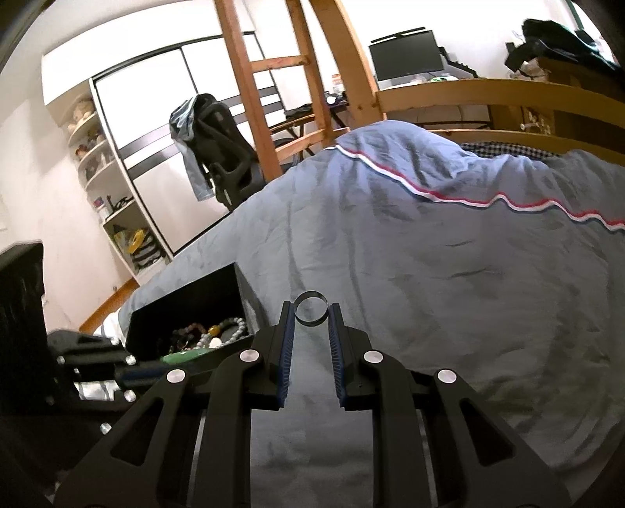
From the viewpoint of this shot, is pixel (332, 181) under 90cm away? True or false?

true

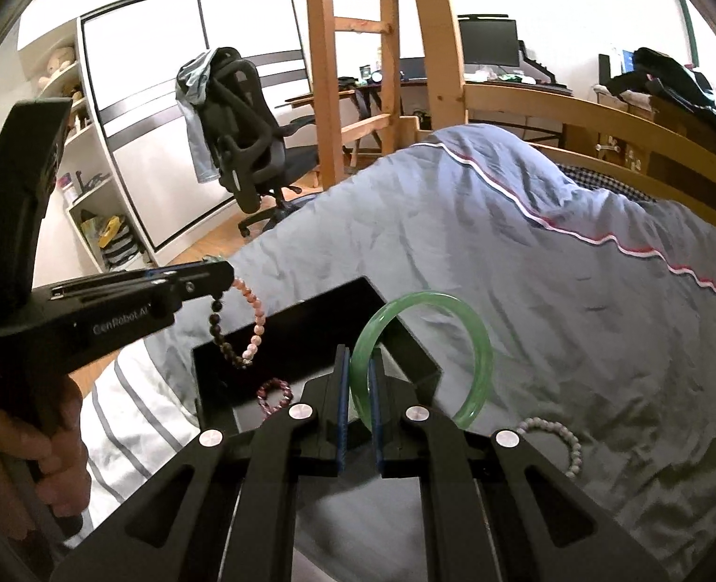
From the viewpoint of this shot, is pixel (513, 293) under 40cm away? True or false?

true

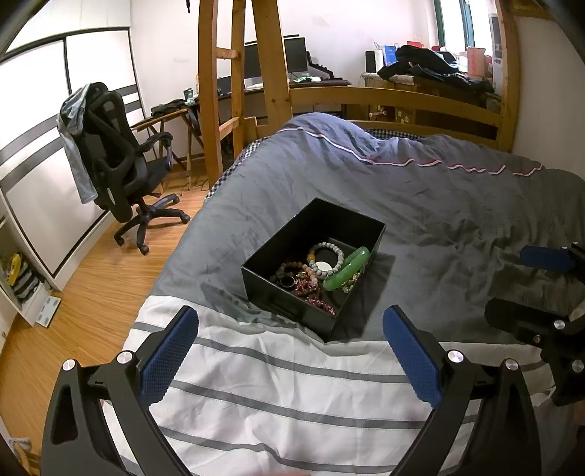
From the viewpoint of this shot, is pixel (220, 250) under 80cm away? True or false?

true

